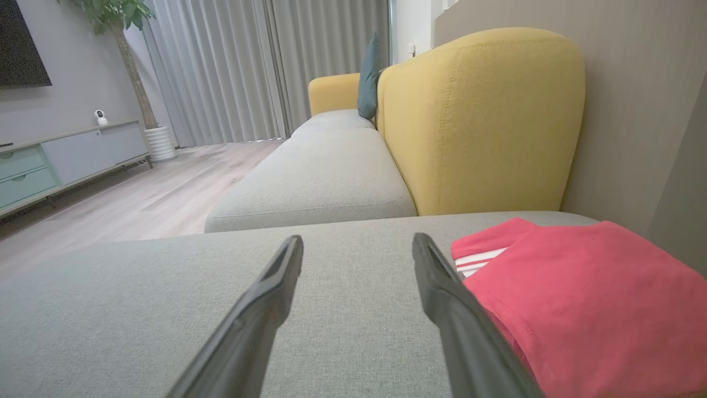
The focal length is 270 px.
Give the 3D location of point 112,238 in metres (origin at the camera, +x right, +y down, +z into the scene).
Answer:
(-1.276, 0.093, 1.406)

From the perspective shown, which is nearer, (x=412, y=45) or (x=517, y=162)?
(x=517, y=162)

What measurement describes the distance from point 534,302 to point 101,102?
3.760 metres

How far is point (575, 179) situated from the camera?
0.576 meters

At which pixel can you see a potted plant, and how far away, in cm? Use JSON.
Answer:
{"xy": [119, 17], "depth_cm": 253.3}

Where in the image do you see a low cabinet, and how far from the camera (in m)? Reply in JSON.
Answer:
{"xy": [72, 161], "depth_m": 1.982}

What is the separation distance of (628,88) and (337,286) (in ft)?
1.949

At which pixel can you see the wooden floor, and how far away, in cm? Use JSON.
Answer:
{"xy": [138, 194], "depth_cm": 206.2}

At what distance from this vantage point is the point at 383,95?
158.0cm

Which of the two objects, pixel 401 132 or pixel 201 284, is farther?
pixel 401 132

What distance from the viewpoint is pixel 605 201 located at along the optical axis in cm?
51.2

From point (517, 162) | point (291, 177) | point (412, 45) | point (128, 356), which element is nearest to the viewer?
point (128, 356)

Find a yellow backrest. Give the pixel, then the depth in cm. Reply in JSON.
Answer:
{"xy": [480, 121], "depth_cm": 52.2}

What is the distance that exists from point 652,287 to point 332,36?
12.553ft

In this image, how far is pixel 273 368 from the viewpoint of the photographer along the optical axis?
0.803 ft

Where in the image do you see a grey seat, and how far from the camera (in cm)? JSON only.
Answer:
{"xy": [166, 309], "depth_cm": 32.5}

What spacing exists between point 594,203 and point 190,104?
14.132ft

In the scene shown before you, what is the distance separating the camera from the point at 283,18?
3162 millimetres

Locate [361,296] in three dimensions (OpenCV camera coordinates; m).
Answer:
(0.009, 0.086, 0.311)

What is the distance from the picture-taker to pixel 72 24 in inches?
90.00

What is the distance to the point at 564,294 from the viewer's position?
0.203 metres

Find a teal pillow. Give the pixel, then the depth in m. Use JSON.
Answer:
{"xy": [369, 78], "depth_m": 1.725}

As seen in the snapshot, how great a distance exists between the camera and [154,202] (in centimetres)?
186.1
